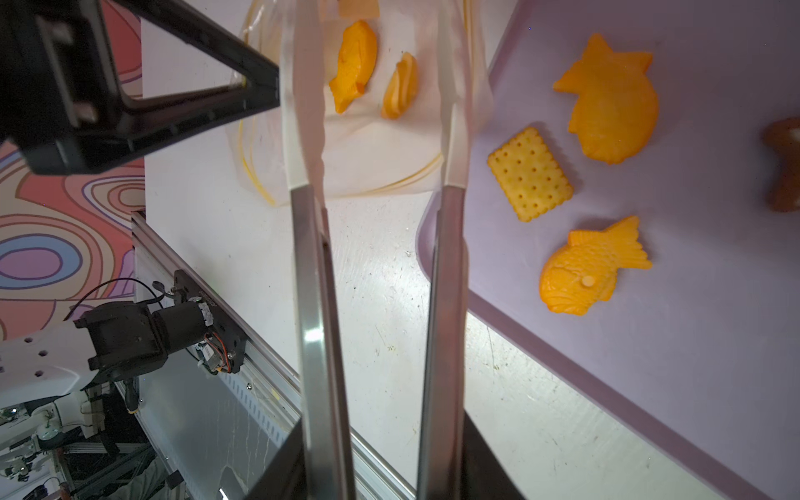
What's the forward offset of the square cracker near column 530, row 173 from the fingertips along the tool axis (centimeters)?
approx. 11.7 cm
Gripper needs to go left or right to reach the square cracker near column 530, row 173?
right
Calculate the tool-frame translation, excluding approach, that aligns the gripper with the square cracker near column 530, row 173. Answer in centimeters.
right: 8.9 cm, then up: 4.9 cm
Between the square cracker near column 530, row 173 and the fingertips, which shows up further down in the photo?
the fingertips
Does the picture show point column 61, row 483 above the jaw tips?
no
